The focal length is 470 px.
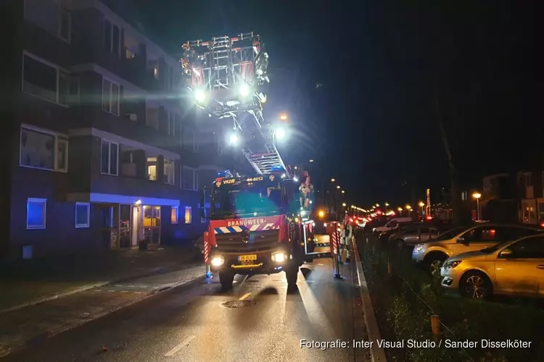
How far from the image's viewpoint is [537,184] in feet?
133

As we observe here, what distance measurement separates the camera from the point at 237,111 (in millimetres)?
12836

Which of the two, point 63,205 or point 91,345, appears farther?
point 63,205

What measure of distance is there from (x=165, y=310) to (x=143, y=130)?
17.8 m

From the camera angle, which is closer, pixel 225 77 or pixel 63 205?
pixel 225 77

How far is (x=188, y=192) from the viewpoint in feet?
113

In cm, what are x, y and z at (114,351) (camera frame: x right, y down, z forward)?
(-243, 264, 725)

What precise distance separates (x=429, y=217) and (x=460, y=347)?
1276 inches

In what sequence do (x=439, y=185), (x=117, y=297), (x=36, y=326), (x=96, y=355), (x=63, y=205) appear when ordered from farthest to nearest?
(x=439, y=185)
(x=63, y=205)
(x=117, y=297)
(x=36, y=326)
(x=96, y=355)

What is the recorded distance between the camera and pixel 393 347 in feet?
22.1

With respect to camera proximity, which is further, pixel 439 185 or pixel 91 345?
pixel 439 185

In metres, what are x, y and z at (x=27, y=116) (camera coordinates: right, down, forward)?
(-10.23, -2.71, 19.66)

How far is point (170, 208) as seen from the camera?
31594mm

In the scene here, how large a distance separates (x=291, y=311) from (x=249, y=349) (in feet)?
9.21

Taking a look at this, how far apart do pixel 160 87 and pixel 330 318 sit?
2361 centimetres

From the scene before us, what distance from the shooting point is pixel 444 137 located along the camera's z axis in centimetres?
2405

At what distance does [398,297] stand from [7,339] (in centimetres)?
696

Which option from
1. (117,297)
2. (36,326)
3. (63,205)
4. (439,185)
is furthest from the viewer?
(439,185)

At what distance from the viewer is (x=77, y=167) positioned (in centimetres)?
2186

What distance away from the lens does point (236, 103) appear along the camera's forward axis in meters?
12.5

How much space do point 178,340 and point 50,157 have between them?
16.4 m

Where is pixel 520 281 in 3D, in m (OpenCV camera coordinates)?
(5.05, 2.06, 9.56)

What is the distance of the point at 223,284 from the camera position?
13289 millimetres
